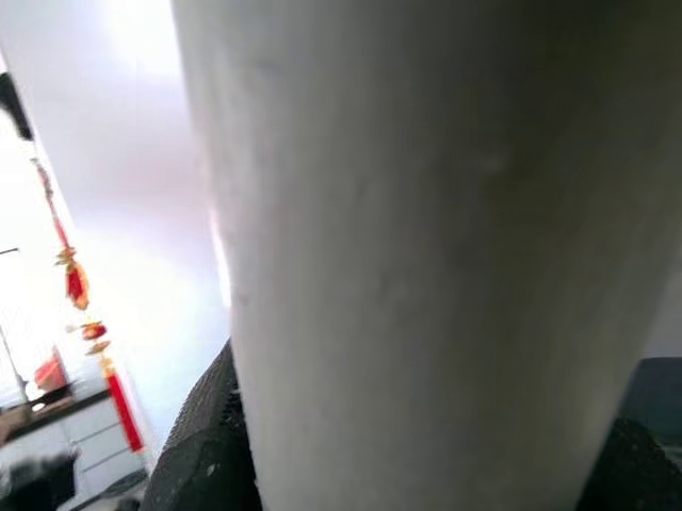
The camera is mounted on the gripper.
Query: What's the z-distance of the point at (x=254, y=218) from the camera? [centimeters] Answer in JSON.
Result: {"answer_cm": 5.3}
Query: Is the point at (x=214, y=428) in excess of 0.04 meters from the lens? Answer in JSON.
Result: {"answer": true}
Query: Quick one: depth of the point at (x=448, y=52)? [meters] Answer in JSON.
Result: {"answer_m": 0.039}
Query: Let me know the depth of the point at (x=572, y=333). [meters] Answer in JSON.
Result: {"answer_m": 0.051}
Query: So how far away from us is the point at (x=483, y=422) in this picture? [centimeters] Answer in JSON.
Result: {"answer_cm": 5.3}
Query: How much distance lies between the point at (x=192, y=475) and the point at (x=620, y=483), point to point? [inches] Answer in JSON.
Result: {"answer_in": 2.3}
